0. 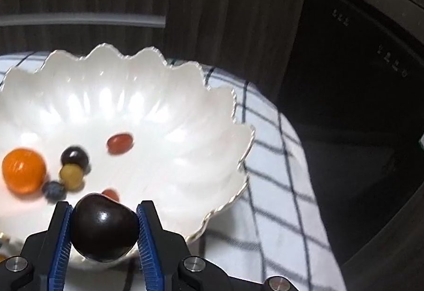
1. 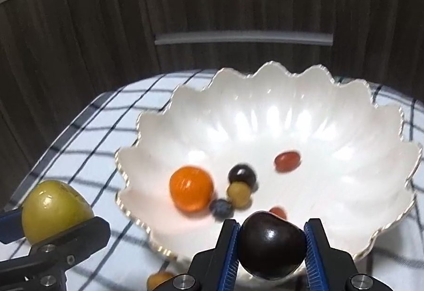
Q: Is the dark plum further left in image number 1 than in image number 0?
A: no
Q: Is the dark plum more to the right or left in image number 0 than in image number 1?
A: left
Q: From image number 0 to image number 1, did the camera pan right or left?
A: left
